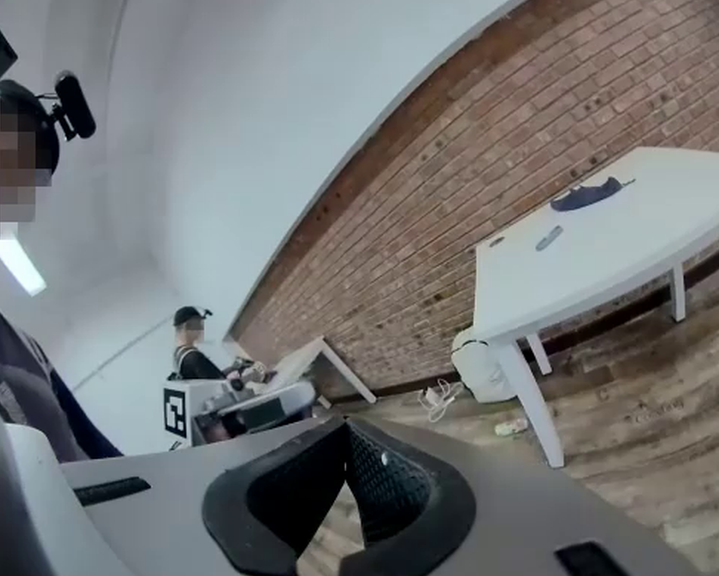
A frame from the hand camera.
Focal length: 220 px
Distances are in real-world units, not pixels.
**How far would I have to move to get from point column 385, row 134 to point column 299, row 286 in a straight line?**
A string stretched from point column 385, row 134 to point column 299, row 286 would measure 3.6 feet.

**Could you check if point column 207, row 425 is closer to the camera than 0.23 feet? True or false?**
False.

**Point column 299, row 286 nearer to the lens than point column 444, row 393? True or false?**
False.

